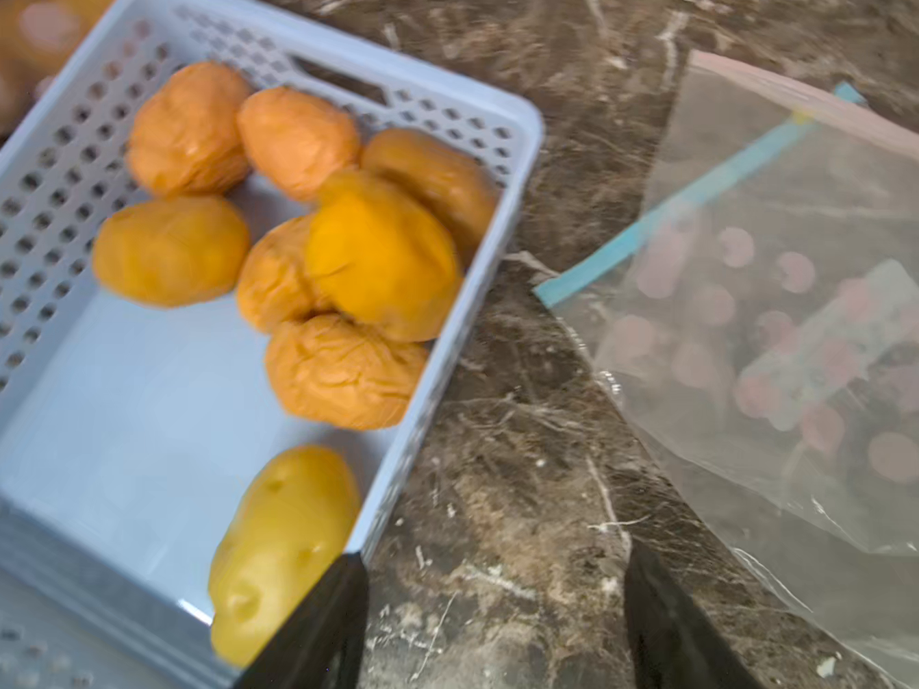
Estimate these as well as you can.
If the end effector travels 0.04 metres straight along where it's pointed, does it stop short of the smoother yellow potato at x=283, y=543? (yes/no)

Yes.

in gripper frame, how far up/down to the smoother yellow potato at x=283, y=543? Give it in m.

Down: 0.09 metres.

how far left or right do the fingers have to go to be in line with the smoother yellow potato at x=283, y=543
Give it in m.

Left: 0.10 metres.

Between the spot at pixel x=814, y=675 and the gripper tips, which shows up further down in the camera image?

The spot at pixel x=814, y=675.

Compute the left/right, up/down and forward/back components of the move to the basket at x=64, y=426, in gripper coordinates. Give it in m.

Left: 0.26 metres, down: 0.09 metres, forward: 0.15 metres.

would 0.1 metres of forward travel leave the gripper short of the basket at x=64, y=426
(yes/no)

Yes.

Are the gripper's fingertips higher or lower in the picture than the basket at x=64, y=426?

Lower.

